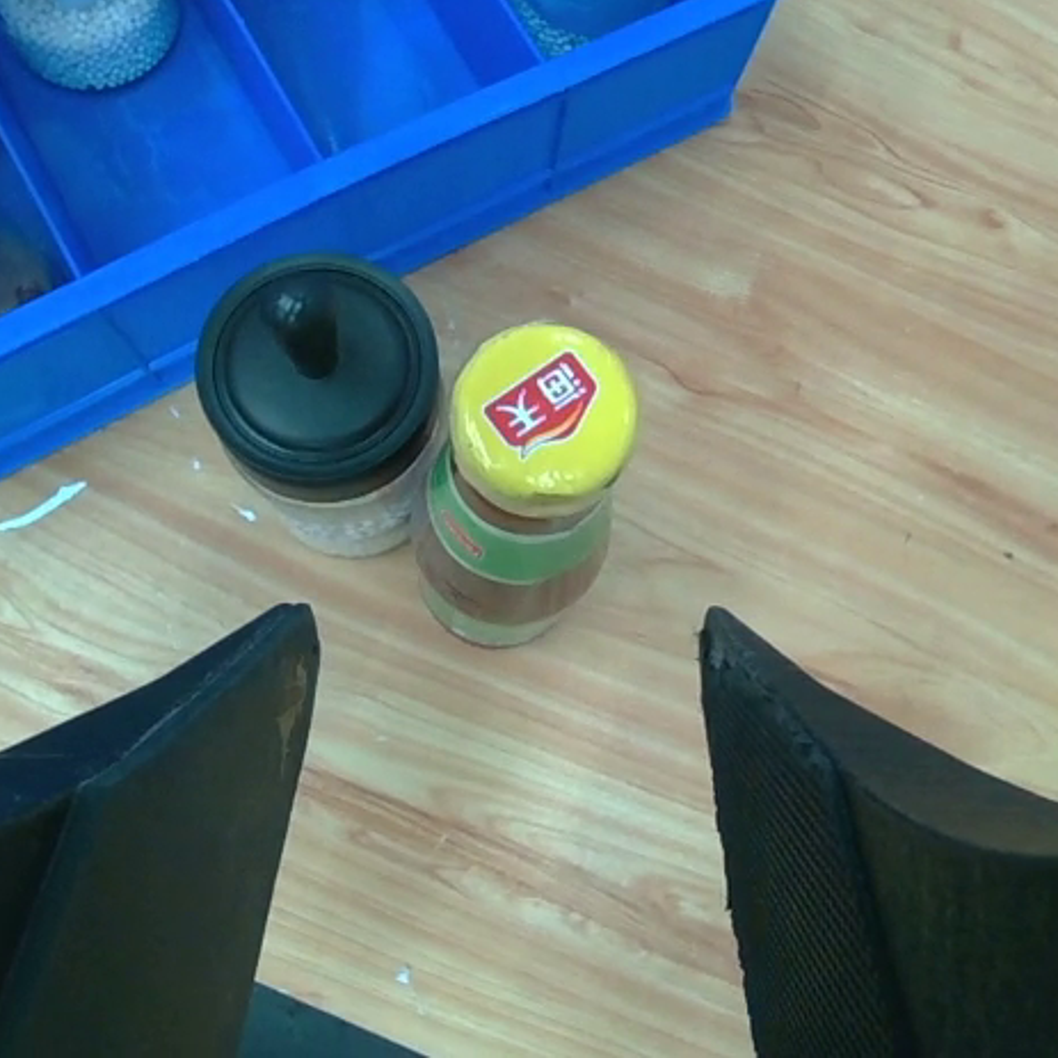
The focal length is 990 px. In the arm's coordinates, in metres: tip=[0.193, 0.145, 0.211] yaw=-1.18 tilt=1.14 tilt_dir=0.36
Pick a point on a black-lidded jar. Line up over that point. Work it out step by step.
Black-lidded jar: pixel (321, 396)
Where the gripper would land: (479, 712)
Error right in the picture ≈ -0.042 m
Error up in the picture ≈ 0.070 m
Picture right, in the arm's axes = (cos(yaw), sin(yaw)) = (cos(-1.18), sin(-1.18)) = (0.381, -0.925)
Picture up, in the arm's axes = (-sin(yaw), cos(yaw)) = (0.925, 0.381)
Move = error right * picture right + error up * picture up = -0.042 * (0.381, -0.925) + 0.070 * (0.925, 0.381) = (0.049, 0.066) m
New position = tip + move = (0.193, 0.145) + (0.049, 0.066) = (0.242, 0.211) m
Distance to move = sqrt(0.049^2 + 0.066^2) = 0.082 m
Lined up before moving (within 0.02 m)? 0.082 >= 0.02, so no
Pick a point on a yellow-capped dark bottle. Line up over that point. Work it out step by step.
Yellow-capped dark bottle: pixel (538, 453)
Where the gripper would land: (479, 712)
Error right in the picture ≈ 0.006 m
Error up in the picture ≈ 0.031 m
Picture right, in the arm's axes = (cos(yaw), sin(yaw)) = (cos(-1.18), sin(-1.18)) = (0.381, -0.925)
Picture up, in the arm's axes = (-sin(yaw), cos(yaw)) = (0.925, 0.381)
Move = error right * picture right + error up * picture up = 0.006 * (0.381, -0.925) + 0.031 * (0.925, 0.381) = (0.031, 0.006) m
New position = tip + move = (0.193, 0.145) + (0.031, 0.006) = (0.224, 0.151) m
Distance to move = sqrt(0.031^2 + 0.006^2) = 0.032 m
Lined up before moving (within 0.02 m)? 0.032 >= 0.02, so no
